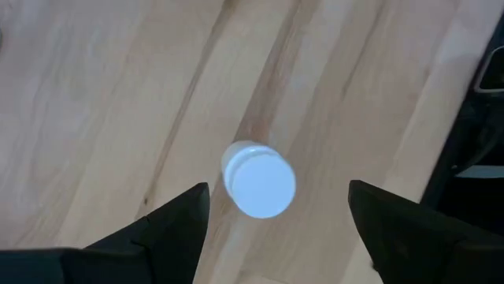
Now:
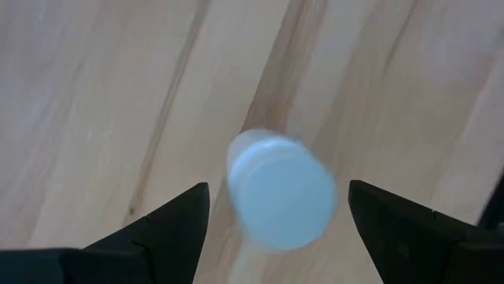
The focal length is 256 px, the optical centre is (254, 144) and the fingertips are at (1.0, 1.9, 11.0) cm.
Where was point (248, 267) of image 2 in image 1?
[237, 246]
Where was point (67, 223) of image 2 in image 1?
[91, 215]
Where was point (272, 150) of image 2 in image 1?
[255, 152]
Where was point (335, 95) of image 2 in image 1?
[304, 117]
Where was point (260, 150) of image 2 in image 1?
[246, 154]
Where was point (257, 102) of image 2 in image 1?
[246, 121]
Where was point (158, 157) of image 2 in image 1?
[169, 159]
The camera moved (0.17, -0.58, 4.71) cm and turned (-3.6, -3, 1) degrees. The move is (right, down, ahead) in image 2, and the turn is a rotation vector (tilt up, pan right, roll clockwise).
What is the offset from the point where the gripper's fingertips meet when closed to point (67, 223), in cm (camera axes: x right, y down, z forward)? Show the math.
Match in image 1: (91, 215)
Lens distortion: small
Without the rotation = (91, 215) rotated by (3.6, 3, -1) degrees = (113, 199)
Disparity in x = 113 − 67 = 46 px
Pixels from centre = 113 − 254 = -141 px
Depth = (focal length × move right − pixels from centre × move ahead) / disparity = (256 × 0.17 − (-141) × 4.71) / 46 = (43.52 − (-664.11)) / 46 = 707.63 / 46 = 15.4 cm
Right of the camera ≈ -11.4 cm
Down from the camera ≈ 4.8 cm
From the fingertips = (right, down, depth) − fingertips = (-11.4, 4.8, 15.4) − (1.0, 1.9, 11.0) = (-12.4, 2.9, 4.4) cm
Would the fingertips close on that exact spot? no
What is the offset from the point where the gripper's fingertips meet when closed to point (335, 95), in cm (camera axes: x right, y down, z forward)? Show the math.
Match in image 1: (304, 117)
Lens distortion: small
Without the rotation = (304, 117) rotated by (3.6, 3, -1) degrees = (318, 99)
Disparity in x = 318 − 335 = -17 px
Pixels from centre = 318 − 254 = 64 px
Depth = (focal length × move right − pixels from centre × move ahead) / disparity = (256 × 0.17 − 64 × 4.71) / (-17) = (43.52 − 301.44) / (-17) = -257.92 / (-17) = 15.2 cm
Right of the camera = (x − centre x) × depth / focal length = (335 − 254) × 15.2 / 256 = 4.8 cm
Down from the camera = (y − centre y) × depth / focal length = (95 − 144) × 15.2 / 256 = -2.9 cm
From the fingertips = (right, down, depth) − fingertips = (4.8, -2.9, 15.2) − (1.0, 1.9, 11.0) = (3.8, -4.8, 4.2) cm
Would the fingertips close on that exact spot? no
